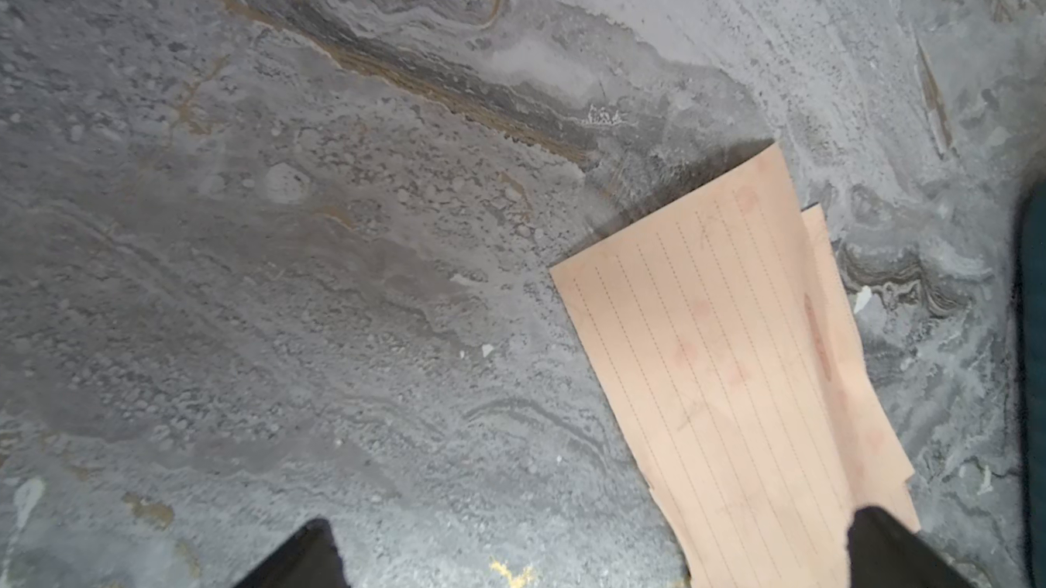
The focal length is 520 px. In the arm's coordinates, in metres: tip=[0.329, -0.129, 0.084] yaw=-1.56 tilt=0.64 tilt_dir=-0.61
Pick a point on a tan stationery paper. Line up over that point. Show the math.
Tan stationery paper: pixel (709, 312)
Going straight down, the gripper lands at: (503, 420)
Offset right in the image ≈ 0.073 m
Offset up in the image ≈ 0.029 m
Image right, in the arm's axes = (cos(yaw), sin(yaw)) = (cos(-1.56), sin(-1.56)) = (0.011, -1.000)
Image up, in the arm's axes = (-sin(yaw), cos(yaw)) = (1.000, 0.011)
Move = offset right × image right + offset up × image up = 0.073 × (0.011, -1.000) + 0.029 × (1.000, 0.011) = (0.030, -0.073) m
Target = tip + move = (0.329, -0.129) + (0.030, -0.073) = (0.359, -0.202) m
Distance to move = √(0.030² + (-0.073)²) = 0.079 m
Lined up to begin with (within 0.02 m)? 0.079 ≥ 0.02, so no
